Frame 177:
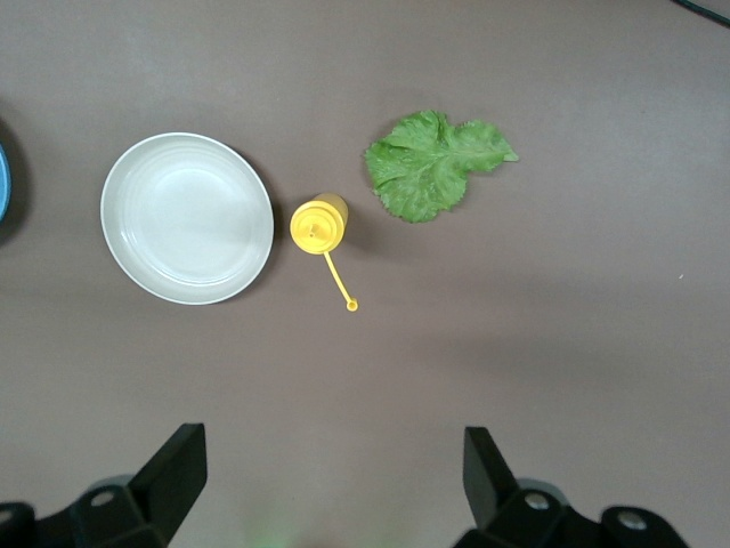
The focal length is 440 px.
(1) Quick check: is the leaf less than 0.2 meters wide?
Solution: yes
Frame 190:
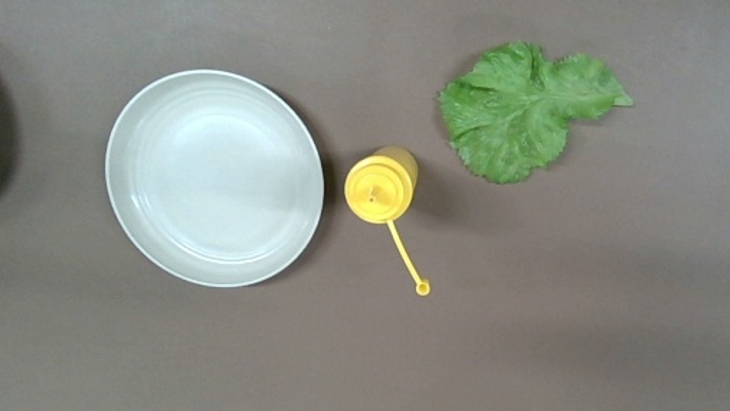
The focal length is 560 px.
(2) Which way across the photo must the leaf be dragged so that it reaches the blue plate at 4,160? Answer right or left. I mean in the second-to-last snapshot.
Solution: left
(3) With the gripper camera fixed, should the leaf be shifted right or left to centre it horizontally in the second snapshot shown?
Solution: left
